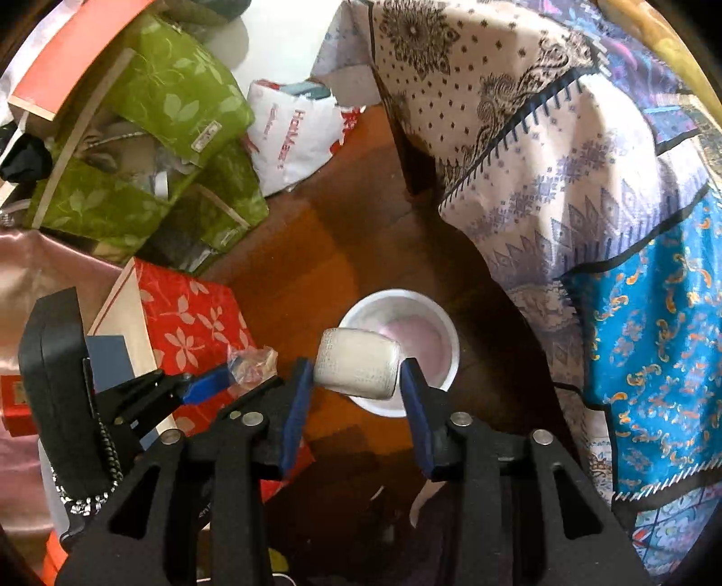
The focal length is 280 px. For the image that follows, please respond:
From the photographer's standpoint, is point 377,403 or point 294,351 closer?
point 377,403

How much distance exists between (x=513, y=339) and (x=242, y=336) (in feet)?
2.02

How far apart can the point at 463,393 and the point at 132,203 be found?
74.3cm

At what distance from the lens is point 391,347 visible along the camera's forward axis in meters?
0.11

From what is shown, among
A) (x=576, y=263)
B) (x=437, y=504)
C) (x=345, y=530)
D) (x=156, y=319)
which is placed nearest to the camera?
(x=576, y=263)

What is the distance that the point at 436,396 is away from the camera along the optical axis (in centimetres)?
8.9

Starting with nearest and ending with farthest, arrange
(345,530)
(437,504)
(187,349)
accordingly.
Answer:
(437,504)
(187,349)
(345,530)

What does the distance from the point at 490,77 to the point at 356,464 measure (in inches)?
27.01

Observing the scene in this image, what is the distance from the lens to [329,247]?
665 millimetres

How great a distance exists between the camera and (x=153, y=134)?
292 millimetres

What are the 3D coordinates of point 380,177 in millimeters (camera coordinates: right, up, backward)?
(70, 307, -661)

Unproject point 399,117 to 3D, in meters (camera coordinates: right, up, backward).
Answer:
(0.060, 0.233, -0.300)

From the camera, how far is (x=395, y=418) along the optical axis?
0.55 meters

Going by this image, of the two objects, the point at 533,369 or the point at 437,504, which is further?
the point at 533,369

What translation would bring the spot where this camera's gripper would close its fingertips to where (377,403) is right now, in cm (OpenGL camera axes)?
(3.6, -12.2, -27.0)

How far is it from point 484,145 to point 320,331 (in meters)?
0.53

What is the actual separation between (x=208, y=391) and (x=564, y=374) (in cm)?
30.3

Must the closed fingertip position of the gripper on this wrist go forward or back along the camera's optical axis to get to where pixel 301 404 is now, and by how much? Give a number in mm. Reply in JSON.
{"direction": "back", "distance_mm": 37}

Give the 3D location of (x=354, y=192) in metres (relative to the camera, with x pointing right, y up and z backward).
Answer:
(0.004, 0.269, -0.673)

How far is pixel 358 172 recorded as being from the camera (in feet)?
2.23

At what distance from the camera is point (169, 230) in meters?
0.57

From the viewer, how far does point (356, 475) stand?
548mm

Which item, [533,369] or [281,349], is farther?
[281,349]

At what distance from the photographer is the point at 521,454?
0.197ft

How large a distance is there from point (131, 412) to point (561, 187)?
30.1cm

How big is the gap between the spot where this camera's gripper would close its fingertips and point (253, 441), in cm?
6.9

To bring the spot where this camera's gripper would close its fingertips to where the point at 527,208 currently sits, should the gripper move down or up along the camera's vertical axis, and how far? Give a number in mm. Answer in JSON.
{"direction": "up", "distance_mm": 99}
